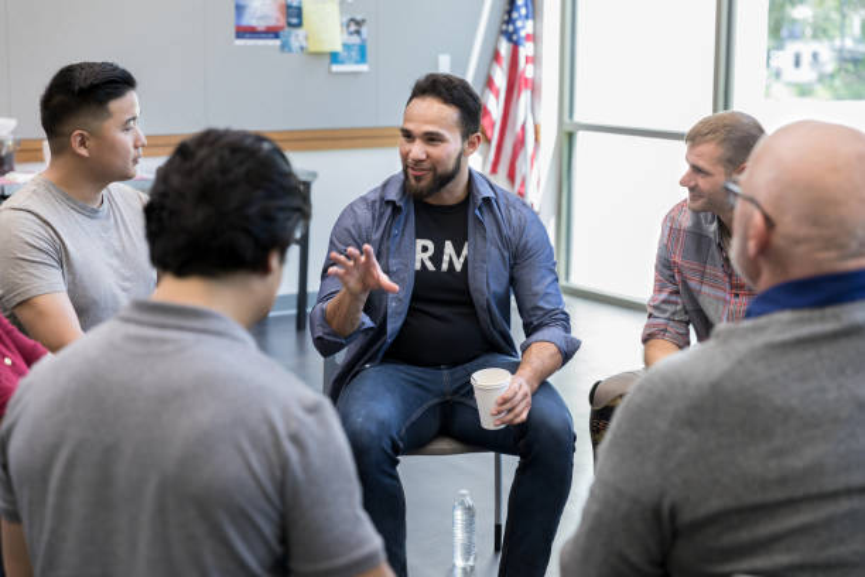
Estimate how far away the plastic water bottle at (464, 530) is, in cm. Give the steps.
Endpoints: (464, 489), (464, 569)
Real size ~ 23.0 cm
Apparent size = 569 - 489 = 80 px
Focal length ~ 1070 px
Depth = focal length * real size / apparent size = 1070 * 23.0 / 80 = 307.6 cm
